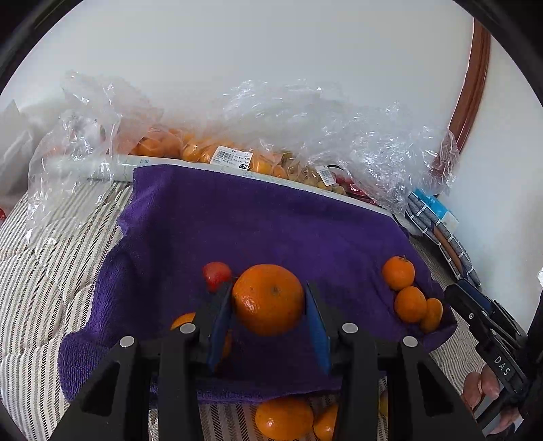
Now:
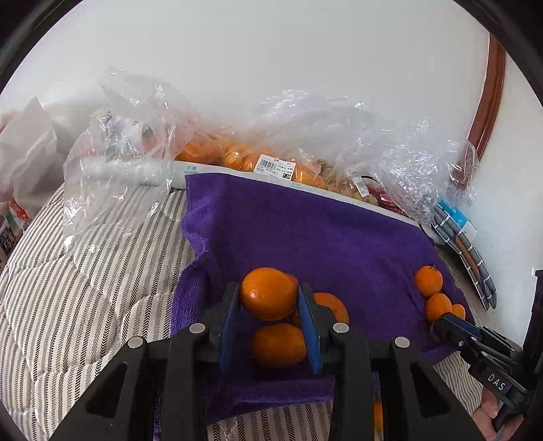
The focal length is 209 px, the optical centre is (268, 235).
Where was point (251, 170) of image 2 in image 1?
[207, 161]
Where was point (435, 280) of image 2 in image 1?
[406, 271]
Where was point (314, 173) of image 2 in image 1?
[272, 162]
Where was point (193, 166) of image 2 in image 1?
[146, 159]
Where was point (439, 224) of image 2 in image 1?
[416, 214]
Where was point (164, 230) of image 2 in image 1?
[113, 222]
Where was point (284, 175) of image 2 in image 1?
[241, 166]
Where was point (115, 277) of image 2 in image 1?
[66, 267]
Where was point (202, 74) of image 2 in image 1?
[166, 71]
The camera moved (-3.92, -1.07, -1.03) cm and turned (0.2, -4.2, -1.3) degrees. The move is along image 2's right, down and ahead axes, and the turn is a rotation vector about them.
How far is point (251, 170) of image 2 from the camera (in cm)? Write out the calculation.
Match in image 1: (207, 161)
Lens distortion: too large to triangulate
Depth by eye ≈ 29.5 cm
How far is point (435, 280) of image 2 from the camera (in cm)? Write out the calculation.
Match in image 1: (406, 271)
Lens distortion: too large to triangulate
Depth by eye ≈ 19.4 cm
